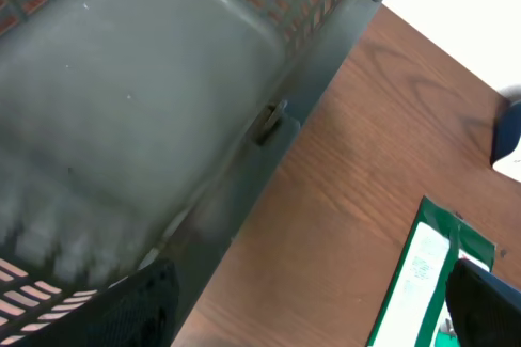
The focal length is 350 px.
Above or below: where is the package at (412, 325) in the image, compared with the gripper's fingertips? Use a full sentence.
In the image, the package at (412, 325) is below the gripper's fingertips.
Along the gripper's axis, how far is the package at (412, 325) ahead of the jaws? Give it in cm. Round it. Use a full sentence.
Looking down the gripper's axis, the fingertips are behind the package at (412, 325) by 22cm.
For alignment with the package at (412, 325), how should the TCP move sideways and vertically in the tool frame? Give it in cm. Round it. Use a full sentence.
Before approaching the package at (412, 325), the arm must first move 13cm to the right and 30cm down.
